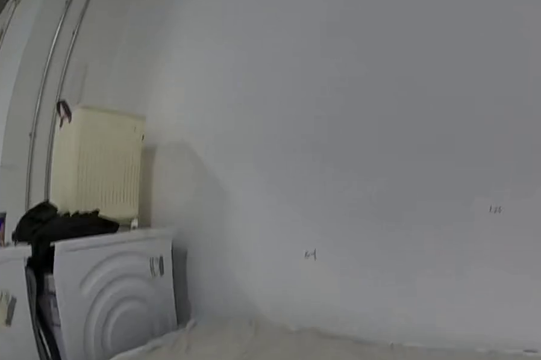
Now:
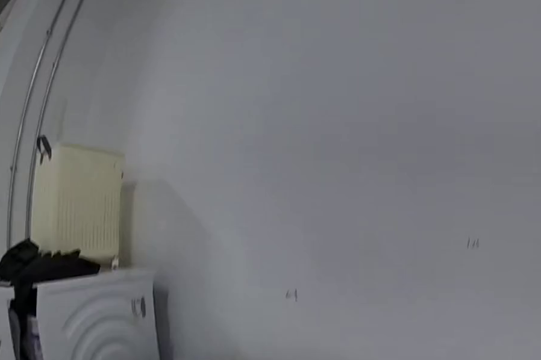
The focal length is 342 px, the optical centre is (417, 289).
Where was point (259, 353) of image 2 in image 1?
[275, 312]
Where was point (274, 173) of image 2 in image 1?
[296, 132]
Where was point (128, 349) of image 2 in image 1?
[145, 306]
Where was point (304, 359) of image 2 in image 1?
[320, 319]
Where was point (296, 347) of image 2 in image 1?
[313, 307]
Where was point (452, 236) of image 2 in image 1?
[474, 201]
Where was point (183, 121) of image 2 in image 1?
[205, 82]
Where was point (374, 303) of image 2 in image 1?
[393, 265]
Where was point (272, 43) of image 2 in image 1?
[296, 5]
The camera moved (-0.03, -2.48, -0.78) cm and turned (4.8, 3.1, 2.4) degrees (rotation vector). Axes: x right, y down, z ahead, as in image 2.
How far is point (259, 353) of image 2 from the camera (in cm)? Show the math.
Same point in image 1: (275, 312)
Lens distortion: too large to triangulate
Depth ≈ 105.2 cm
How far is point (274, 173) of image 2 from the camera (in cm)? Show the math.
Same point in image 1: (296, 132)
Lens distortion: too large to triangulate
Depth ≈ 98.4 cm
